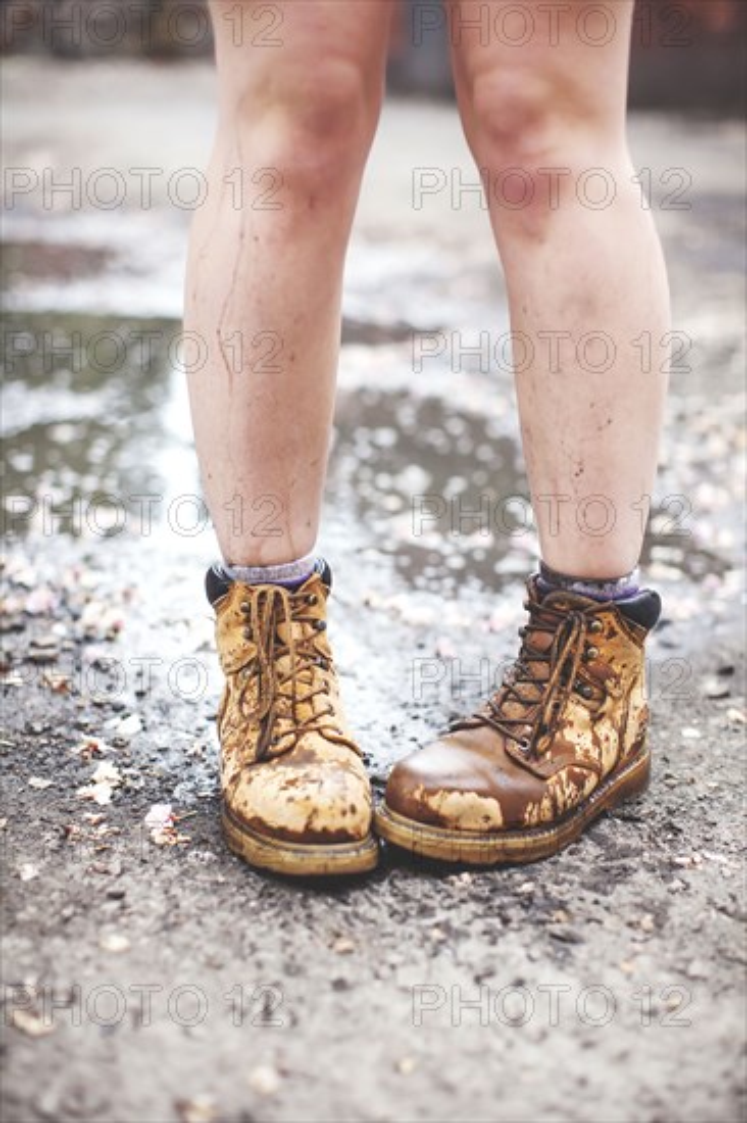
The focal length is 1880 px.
Before I go further, how long is the boot toe cap located at column 305, row 797?
Answer: 10 centimetres.
